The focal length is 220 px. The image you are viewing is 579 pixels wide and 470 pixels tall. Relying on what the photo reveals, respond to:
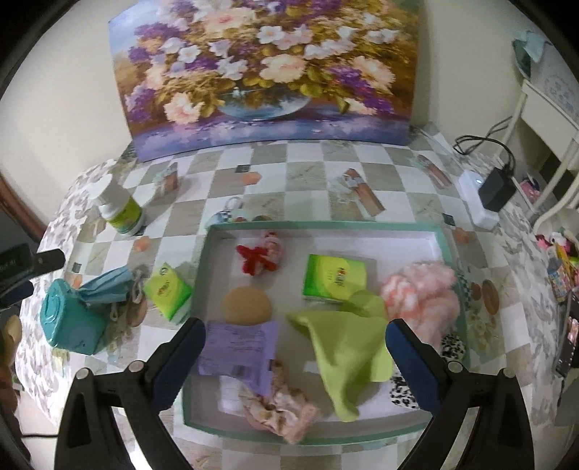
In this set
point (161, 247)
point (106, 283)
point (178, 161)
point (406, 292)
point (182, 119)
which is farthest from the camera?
point (178, 161)

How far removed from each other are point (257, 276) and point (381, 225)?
161 millimetres

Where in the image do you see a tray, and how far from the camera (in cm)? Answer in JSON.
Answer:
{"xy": [443, 246], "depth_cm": 23.6}

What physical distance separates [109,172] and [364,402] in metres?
0.709

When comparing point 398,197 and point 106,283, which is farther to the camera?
point 398,197

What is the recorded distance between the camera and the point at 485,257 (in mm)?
251

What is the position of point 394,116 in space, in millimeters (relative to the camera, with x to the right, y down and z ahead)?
(194, -264, 333)

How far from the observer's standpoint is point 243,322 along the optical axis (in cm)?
21.7

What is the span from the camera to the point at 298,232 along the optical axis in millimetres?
269

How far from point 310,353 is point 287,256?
0.115m

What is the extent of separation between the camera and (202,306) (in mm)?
229

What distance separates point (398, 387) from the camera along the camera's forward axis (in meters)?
0.171

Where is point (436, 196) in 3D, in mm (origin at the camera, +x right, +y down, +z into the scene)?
(235, -96, 302)

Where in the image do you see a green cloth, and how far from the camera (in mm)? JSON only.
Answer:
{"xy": [347, 347], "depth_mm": 164}

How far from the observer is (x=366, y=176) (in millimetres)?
325

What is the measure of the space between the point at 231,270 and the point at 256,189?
137mm

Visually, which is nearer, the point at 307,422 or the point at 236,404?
the point at 307,422

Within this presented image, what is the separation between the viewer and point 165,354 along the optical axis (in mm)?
72

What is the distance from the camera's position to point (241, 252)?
0.815 ft
